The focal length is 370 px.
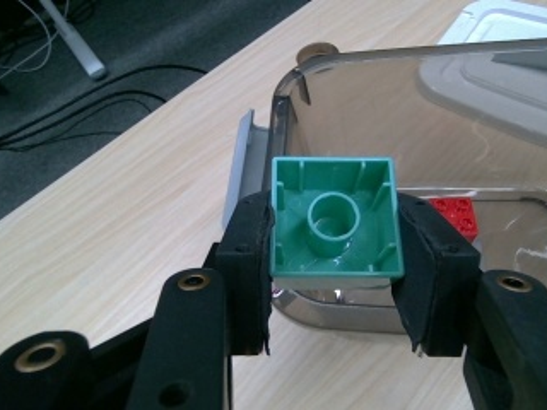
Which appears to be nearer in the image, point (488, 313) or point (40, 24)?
point (488, 313)

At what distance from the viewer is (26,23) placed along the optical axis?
1.751 m

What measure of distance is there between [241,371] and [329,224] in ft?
0.631

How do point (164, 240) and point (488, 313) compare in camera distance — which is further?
point (164, 240)

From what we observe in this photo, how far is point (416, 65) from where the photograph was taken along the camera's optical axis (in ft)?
0.713

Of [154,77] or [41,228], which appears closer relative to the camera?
[41,228]

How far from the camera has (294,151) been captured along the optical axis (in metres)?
0.224

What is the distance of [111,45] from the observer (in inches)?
63.86

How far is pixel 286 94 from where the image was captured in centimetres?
21.8

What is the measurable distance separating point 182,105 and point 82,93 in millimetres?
1278

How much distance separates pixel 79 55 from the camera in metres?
1.554

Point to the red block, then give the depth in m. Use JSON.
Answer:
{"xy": [457, 212], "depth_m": 0.270}

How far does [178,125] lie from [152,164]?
0.177 feet

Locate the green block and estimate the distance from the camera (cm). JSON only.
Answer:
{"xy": [334, 216], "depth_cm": 11.2}

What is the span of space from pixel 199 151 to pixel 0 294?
0.708 ft

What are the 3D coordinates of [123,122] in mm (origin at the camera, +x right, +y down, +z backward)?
(-531, -296, -1361)

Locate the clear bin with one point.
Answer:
(486, 181)

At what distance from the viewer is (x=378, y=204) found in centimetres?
10.9

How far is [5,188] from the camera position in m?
1.292

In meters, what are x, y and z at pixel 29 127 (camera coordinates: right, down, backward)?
(-0.902, -0.289, -1.434)
